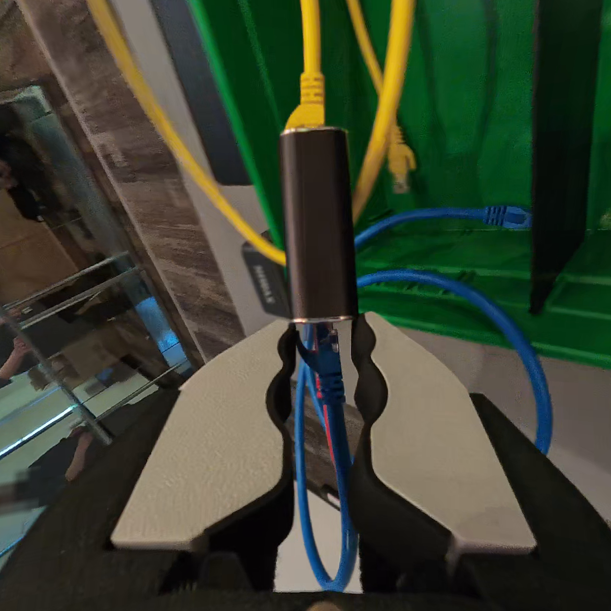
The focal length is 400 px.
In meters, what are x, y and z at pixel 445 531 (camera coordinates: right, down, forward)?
(0.023, 0.037, 0.059)

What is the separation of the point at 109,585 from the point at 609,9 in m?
0.256

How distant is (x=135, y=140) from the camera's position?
2.099m

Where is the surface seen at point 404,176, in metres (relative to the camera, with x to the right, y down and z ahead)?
(0.067, -0.083, 0.272)

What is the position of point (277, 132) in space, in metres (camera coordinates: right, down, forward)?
(-0.014, -0.095, 0.239)

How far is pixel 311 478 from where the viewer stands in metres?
2.901

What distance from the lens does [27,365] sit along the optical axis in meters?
3.293

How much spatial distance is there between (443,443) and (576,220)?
17.5 centimetres

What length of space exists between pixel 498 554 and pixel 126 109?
2301mm

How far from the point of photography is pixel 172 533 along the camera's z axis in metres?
0.061

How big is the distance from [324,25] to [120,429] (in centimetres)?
419.0

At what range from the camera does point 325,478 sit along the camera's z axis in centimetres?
270.9

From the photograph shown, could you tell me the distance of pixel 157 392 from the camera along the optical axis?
416.4 centimetres

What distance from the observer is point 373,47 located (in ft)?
0.844

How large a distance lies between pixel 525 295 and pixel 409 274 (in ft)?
0.185

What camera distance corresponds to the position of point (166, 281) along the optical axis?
9.362 ft

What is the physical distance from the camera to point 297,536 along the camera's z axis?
8.735ft
